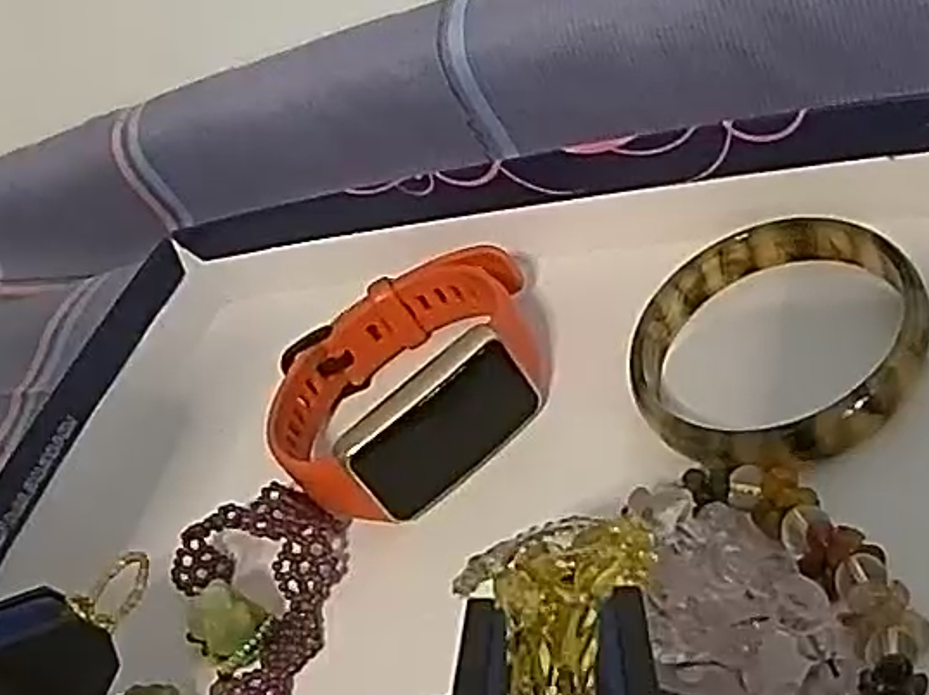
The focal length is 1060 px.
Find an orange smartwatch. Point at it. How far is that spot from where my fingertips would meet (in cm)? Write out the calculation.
Where the fingertips would meet: at (551, 659), depth ≈ 12.9 cm
Orange smartwatch: at (398, 455), depth ≈ 21.6 cm
Ahead = object depth - fingertip depth = 21.6 - 12.9 = 8.7 cm
Right of the fingertips ≈ -3.1 cm
Down from the fingertips ≈ -1.8 cm
Total distance = √(ahead² + right² + down²) = √(8.7² + (-3.1)² + (-1.8)²) = 9.4 cm
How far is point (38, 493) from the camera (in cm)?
27.5
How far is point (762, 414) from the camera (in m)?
0.201
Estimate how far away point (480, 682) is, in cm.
10.1
